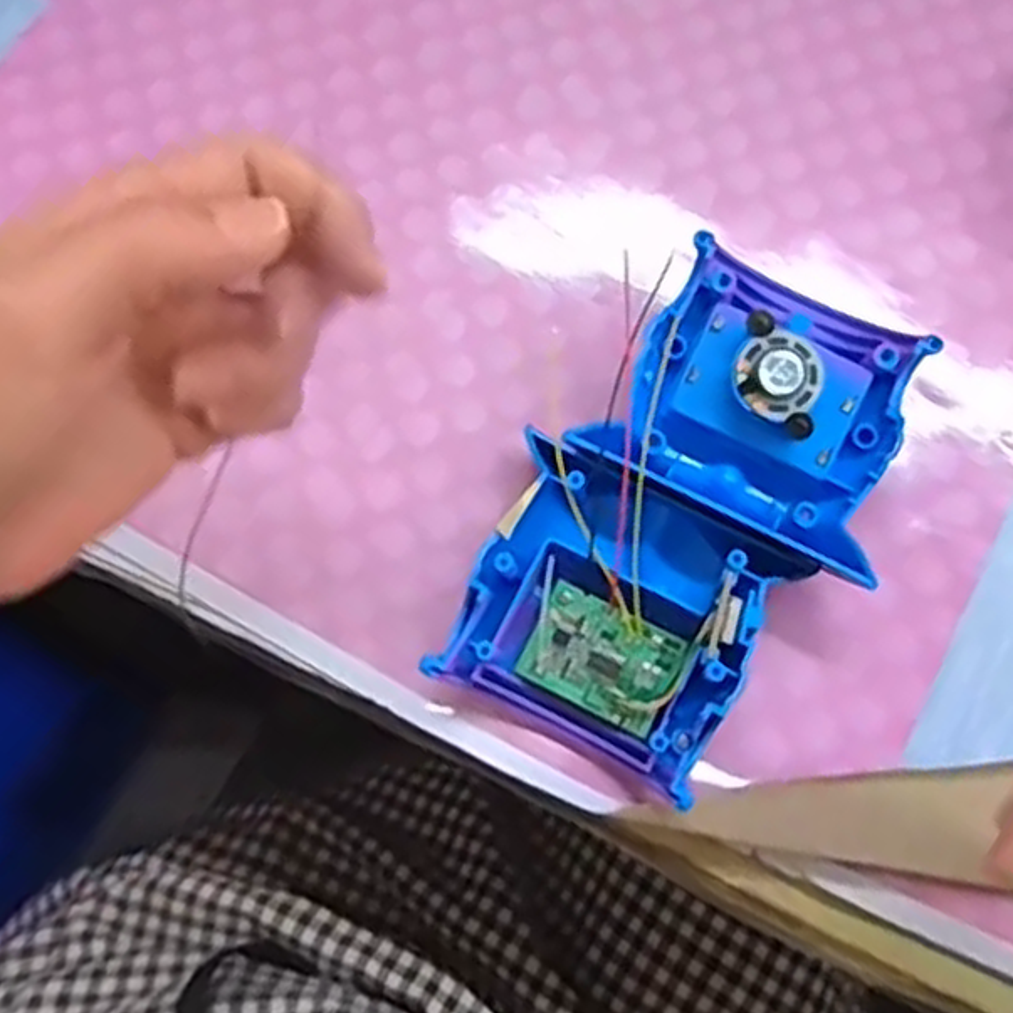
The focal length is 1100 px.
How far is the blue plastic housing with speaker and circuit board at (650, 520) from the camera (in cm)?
33.1
